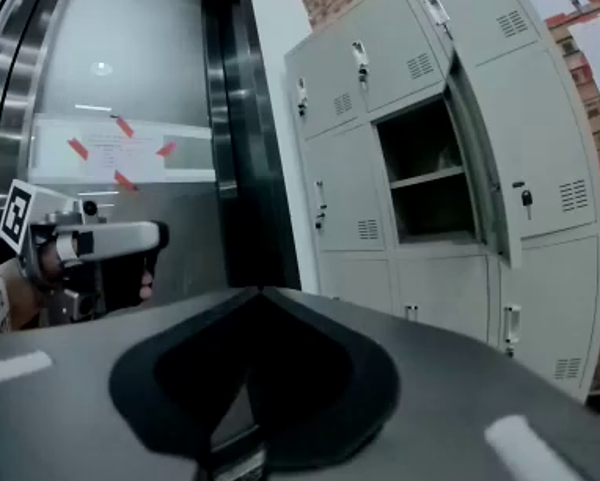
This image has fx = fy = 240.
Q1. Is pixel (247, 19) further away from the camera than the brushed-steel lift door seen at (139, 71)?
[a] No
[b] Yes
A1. [b]

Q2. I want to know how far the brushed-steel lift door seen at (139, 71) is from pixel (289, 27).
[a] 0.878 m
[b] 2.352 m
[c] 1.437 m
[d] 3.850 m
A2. [a]

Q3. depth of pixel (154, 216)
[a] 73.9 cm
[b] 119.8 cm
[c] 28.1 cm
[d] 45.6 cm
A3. [a]

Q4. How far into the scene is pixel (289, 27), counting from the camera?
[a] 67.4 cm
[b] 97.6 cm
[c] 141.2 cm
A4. [b]

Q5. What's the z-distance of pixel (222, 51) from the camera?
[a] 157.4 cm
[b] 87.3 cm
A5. [b]

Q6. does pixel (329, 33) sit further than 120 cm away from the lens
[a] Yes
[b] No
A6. [b]

